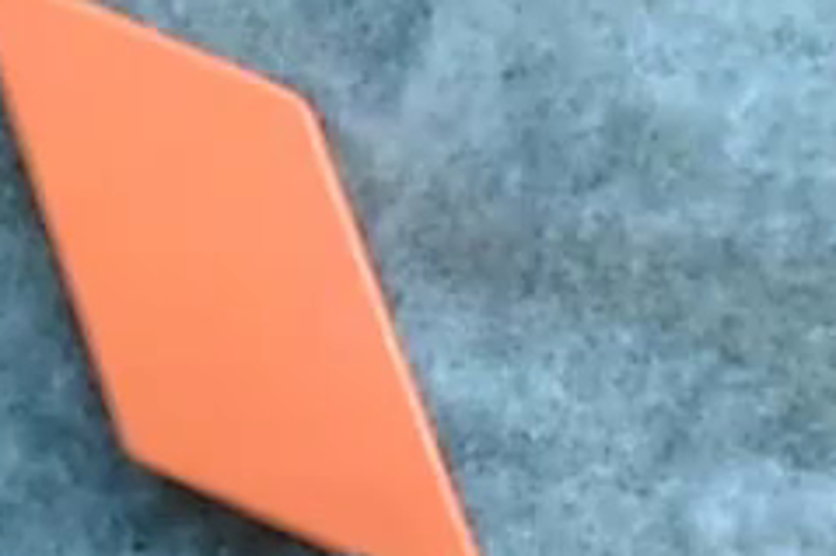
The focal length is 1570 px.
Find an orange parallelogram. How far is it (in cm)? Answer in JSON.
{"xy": [253, 375], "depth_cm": 13.5}
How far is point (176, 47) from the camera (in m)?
0.138
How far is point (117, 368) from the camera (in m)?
0.134
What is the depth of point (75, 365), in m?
0.143
